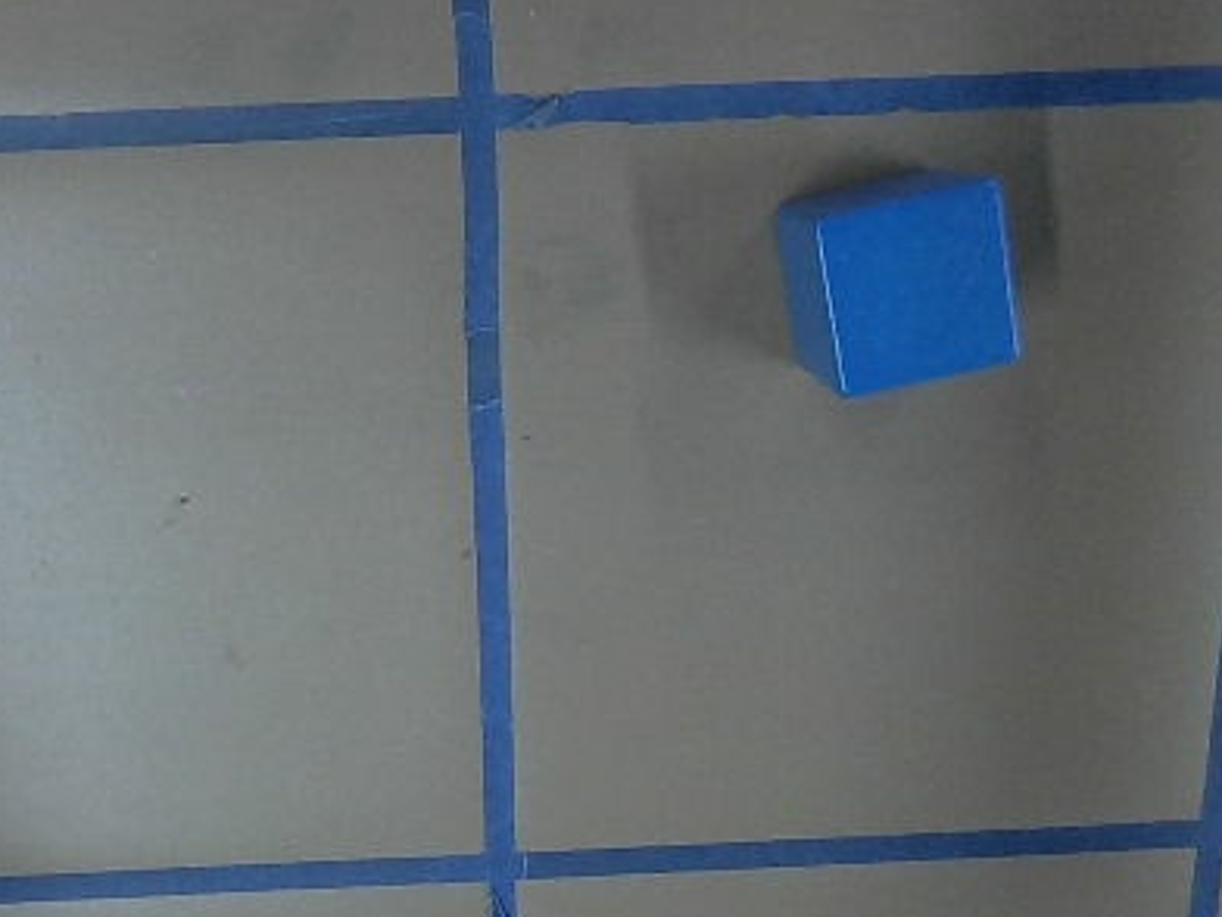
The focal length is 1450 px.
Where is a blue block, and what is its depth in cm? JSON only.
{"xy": [899, 266], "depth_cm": 37.7}
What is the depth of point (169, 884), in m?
0.479
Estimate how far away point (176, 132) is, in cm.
41.0
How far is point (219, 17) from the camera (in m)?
0.402
